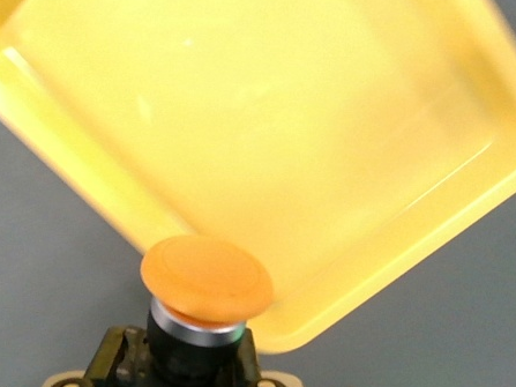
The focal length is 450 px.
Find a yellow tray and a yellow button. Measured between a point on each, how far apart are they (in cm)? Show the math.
Yellow tray: pixel (315, 96), depth ≈ 30.6 cm
Yellow button: pixel (202, 277), depth ≈ 12.7 cm
Offset across the image ≈ 12.3 cm
Depth offset = 30.6 − 12.7 = 17.9 cm
Total distance = √(offset across the image² + depth offset²) = √(12.3² + 17.9²) = 21.7 cm
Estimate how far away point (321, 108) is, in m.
0.309
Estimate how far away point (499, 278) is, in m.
0.361
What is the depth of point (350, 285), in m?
0.332
